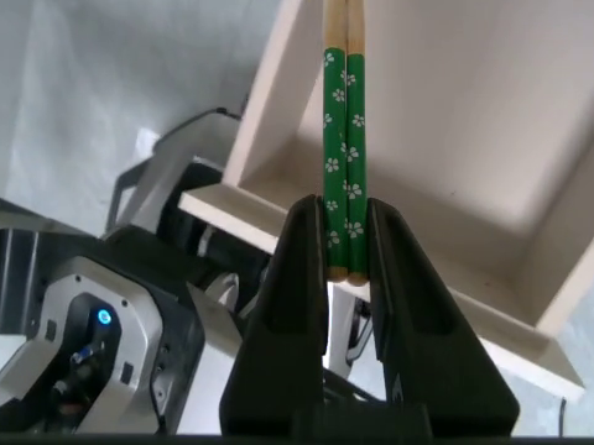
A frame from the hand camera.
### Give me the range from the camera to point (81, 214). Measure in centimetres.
122.4

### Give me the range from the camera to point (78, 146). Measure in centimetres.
115.5

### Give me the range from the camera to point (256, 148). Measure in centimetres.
44.7

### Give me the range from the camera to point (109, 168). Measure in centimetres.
114.0

